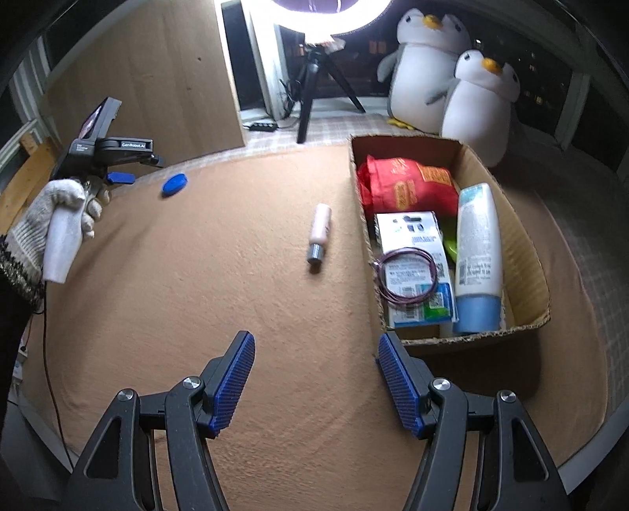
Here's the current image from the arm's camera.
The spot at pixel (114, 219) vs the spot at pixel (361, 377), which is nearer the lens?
the spot at pixel (361, 377)
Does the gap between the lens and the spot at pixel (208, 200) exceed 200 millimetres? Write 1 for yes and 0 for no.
1
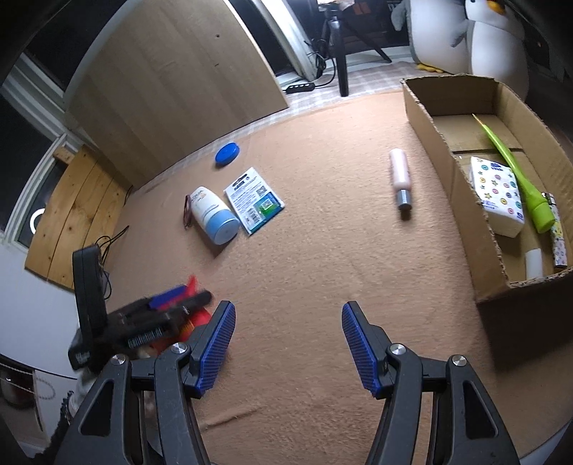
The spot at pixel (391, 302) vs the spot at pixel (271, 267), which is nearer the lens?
the spot at pixel (391, 302)
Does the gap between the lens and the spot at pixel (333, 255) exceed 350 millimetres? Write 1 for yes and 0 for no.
0
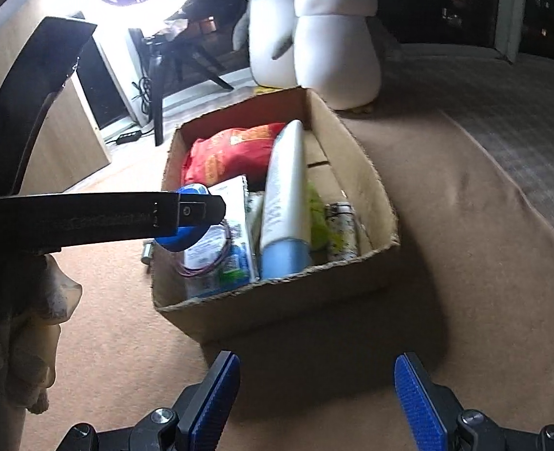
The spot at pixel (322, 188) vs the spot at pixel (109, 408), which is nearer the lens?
the spot at pixel (109, 408)
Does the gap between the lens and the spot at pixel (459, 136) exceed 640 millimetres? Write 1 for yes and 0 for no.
0
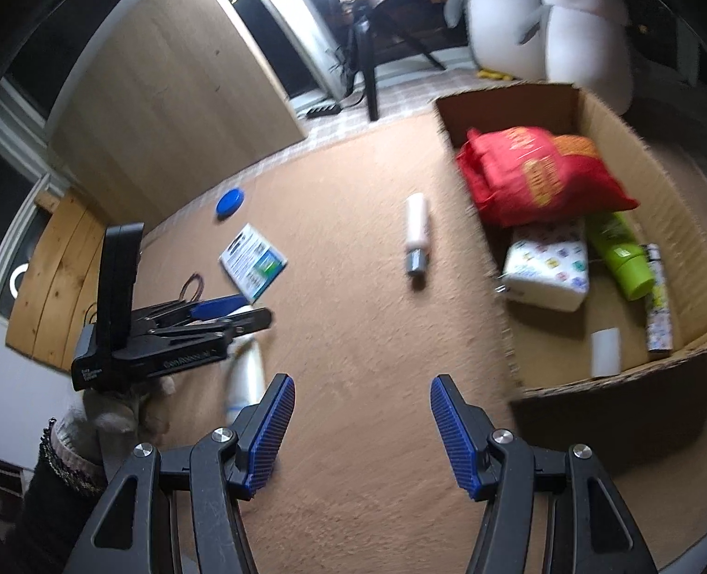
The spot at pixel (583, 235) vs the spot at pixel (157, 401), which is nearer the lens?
the spot at pixel (583, 235)
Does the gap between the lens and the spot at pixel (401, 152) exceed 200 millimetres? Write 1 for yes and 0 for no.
1
